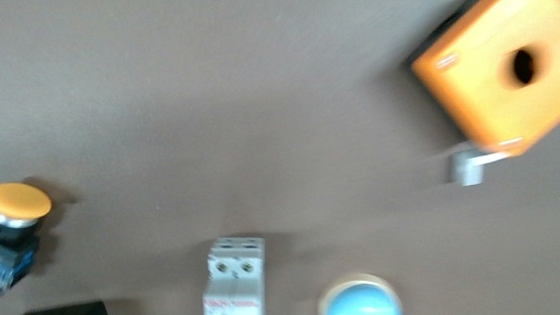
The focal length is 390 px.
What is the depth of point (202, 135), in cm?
27.9
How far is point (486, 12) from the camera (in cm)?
20.4
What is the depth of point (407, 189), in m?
0.294
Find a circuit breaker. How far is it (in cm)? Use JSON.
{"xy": [235, 297], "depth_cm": 25.2}
